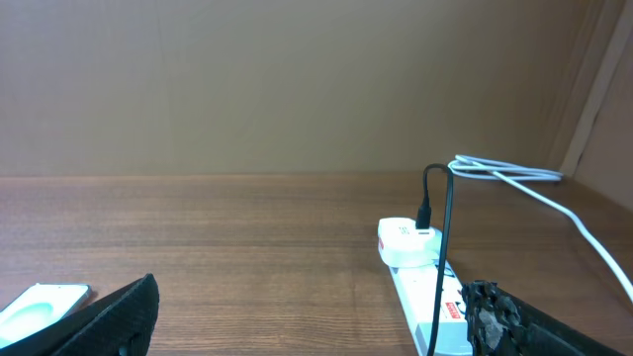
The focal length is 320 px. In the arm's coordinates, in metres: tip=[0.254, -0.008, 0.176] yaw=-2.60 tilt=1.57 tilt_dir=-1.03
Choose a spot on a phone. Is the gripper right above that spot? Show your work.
Phone: at (46, 301)
Going straight down, the gripper lands: below the picture
Error right in the picture ≈ -0.272 m
Error up in the picture ≈ 0.172 m
Picture right, in the arm's axes = (cos(yaw), sin(yaw)) = (cos(-2.60), sin(-2.60)) = (-0.857, -0.516)
Picture up, in the arm's axes = (-sin(yaw), cos(yaw)) = (0.516, -0.857)
Move = error right × picture right + error up × picture up = -0.272 × (-0.857, -0.516) + 0.172 × (0.516, -0.857) = (0.322, -0.007) m
New position = tip + move = (0.254, -0.008) + (0.322, -0.007) = (0.576, -0.015) m
Length of the move = √(0.322² + (-0.007)²) = 0.322 m
Lined up (within 0.02 m)? 0.322 ≥ 0.02, so no
